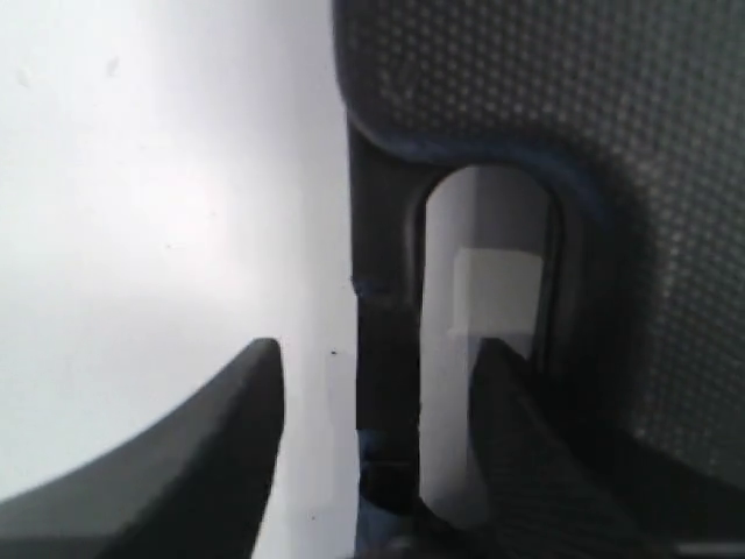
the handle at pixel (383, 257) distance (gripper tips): 0.03 m.
